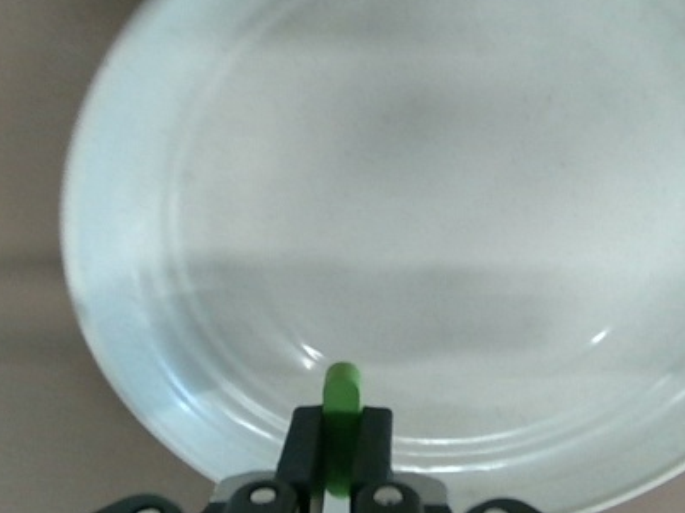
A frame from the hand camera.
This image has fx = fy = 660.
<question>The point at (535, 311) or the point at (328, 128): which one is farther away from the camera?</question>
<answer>the point at (535, 311)</answer>
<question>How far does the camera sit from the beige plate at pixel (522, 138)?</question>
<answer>around 16.5 centimeters</answer>
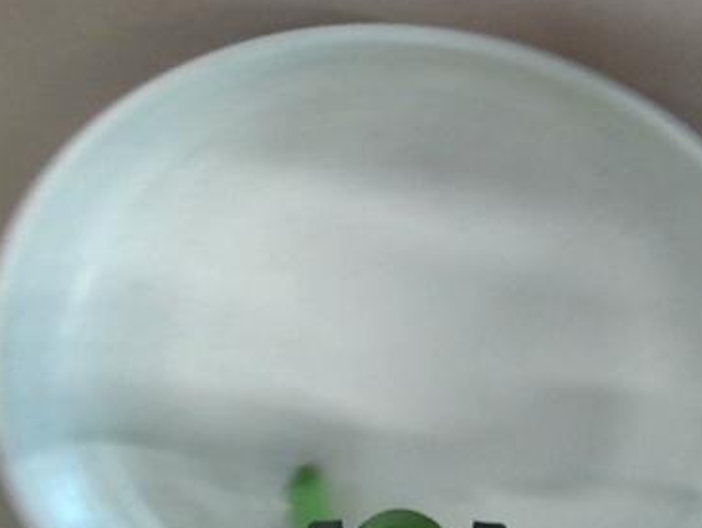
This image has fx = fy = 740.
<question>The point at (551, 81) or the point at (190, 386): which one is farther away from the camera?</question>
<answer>the point at (190, 386)</answer>
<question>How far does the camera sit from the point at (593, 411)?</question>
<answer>around 17.8 centimeters</answer>
